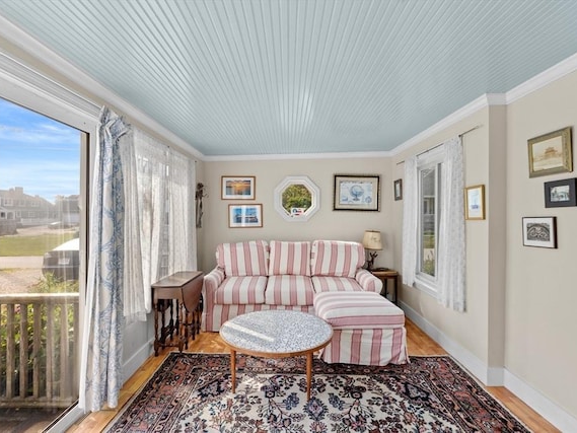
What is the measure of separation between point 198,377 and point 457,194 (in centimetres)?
281

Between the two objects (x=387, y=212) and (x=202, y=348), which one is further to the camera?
(x=387, y=212)

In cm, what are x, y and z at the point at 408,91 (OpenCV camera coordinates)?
(91, -95, 223)

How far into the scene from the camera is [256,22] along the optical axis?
139 centimetres

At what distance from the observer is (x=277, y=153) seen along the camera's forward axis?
4.36 m

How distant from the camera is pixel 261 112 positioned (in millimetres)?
2632

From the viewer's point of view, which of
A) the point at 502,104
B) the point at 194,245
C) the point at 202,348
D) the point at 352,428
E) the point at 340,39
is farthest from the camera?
the point at 194,245

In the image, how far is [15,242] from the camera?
5.11ft

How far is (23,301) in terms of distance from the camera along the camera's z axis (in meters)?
1.62

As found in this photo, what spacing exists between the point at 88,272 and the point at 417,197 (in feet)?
11.3

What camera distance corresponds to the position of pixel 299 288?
3.40 m

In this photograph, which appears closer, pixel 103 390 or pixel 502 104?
pixel 103 390

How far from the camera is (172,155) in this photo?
128 inches

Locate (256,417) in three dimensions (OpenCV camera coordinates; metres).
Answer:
(-0.22, 1.36, 1.95)

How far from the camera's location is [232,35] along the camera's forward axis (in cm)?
148

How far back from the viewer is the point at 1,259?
1485mm

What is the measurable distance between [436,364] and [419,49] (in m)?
2.58

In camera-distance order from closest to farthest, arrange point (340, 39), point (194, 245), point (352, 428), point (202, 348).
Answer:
1. point (340, 39)
2. point (352, 428)
3. point (202, 348)
4. point (194, 245)

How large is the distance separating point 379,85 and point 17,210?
240cm

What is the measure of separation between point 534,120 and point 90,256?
10.7 ft

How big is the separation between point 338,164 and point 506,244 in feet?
8.12

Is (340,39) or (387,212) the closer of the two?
(340,39)

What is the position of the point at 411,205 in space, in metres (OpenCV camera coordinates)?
(1.52, -0.14, 3.62)
